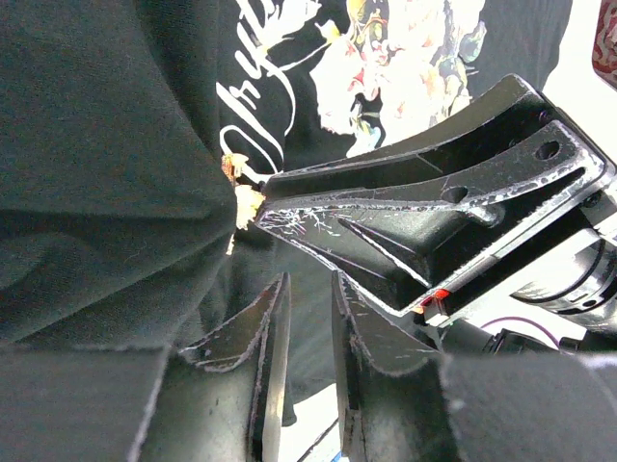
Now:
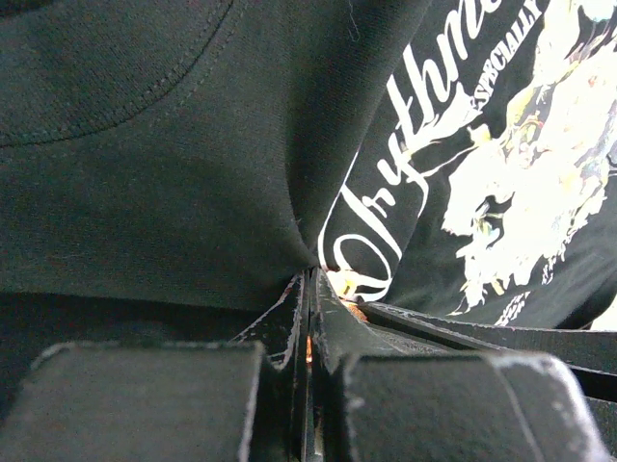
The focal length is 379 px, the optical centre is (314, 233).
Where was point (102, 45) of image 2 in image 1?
out of view
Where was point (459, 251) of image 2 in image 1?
[348, 153]
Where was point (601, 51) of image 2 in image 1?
out of view
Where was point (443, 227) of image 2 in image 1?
[323, 126]
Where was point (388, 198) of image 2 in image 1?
[254, 91]
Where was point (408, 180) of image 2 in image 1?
[268, 74]
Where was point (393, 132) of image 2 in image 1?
[239, 22]
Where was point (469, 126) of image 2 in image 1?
[315, 22]
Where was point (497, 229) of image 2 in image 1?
[377, 128]
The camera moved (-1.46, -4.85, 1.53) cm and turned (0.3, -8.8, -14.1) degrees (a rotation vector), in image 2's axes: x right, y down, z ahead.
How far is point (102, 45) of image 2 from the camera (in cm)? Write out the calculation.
Same point in image 1: out of view, so can't triangulate
Depth by eye ~ 7.6 cm
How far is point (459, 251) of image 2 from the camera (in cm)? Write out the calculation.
Same point in image 1: (348, 153)
Lens distortion: small
With the camera's turn undone = (348, 153) rotated by (-0.3, 8.8, 14.1) degrees = (426, 171)
Shift in y = 171 - 251 = -80 px
Pixels from centre = 171 - 233 = -62 px
Depth = (focal length * move down - pixels from centre * move ahead) / shift = (379 * (-4.85) - (-62) * 1.53) / (-80) = (-1838.15 - (-94.86)) / (-80) = -1743.29 / (-80) = 21.8 cm
